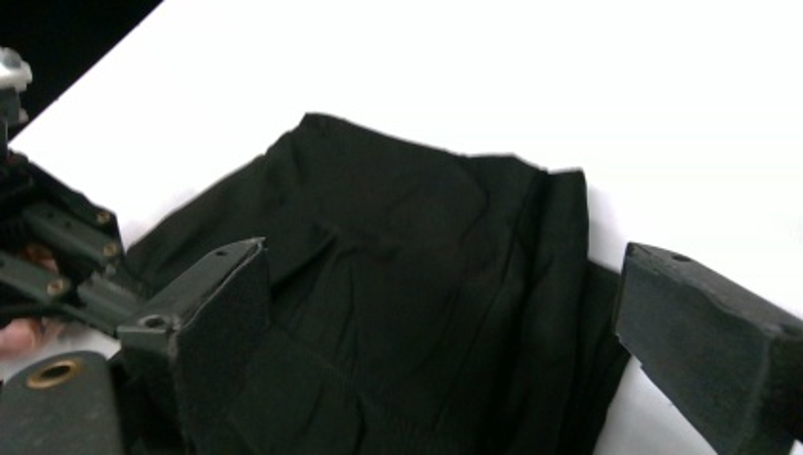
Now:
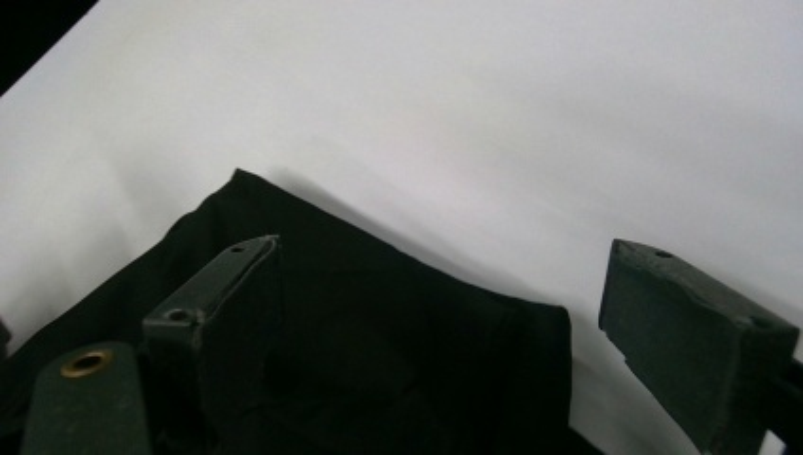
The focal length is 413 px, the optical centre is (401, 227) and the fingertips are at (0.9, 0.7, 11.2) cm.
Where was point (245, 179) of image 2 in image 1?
[316, 119]
